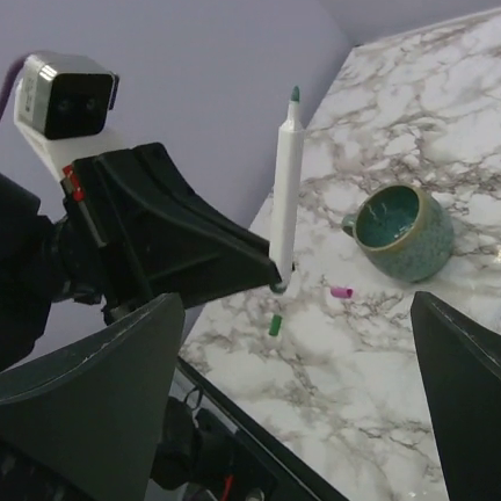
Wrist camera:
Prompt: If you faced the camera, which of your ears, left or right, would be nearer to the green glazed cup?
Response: left

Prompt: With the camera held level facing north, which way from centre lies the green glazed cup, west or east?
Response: east

